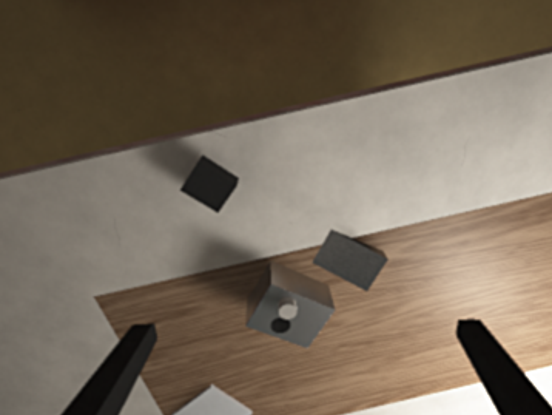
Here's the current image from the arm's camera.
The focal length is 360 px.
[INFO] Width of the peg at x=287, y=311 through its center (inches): 0.7 inches
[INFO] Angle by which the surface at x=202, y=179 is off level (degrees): 0 deg
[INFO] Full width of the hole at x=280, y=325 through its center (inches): 0.8 inches
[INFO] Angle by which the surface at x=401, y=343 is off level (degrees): 0 deg
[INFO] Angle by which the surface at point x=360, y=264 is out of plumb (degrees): 75 deg
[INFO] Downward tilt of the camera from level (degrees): 68 deg
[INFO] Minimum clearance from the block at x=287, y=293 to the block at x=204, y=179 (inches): 3.2 inches
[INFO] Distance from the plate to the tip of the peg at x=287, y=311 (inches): 0.5 inches
